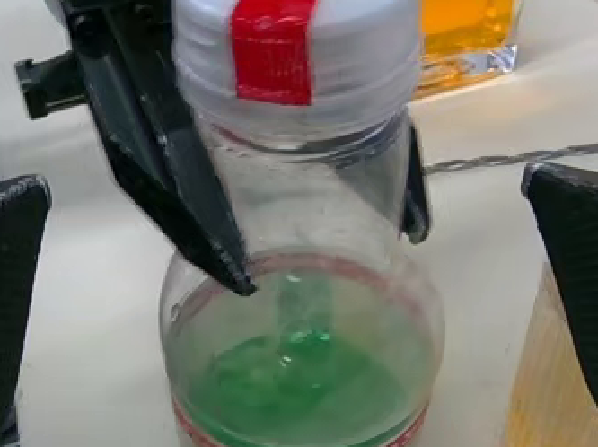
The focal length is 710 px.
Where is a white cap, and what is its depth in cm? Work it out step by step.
Pixel: (338, 58)
Endpoints: (175, 34), (419, 34)
Size in the image = 419 - 175 = 244 px
True size ≈ 3.3 cm
Depth = focal length * true size / size in the image = 710 * 3.3 / 244 = 9.6 cm
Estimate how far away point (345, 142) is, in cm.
10.1
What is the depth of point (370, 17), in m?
0.09
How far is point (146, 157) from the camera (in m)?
0.13
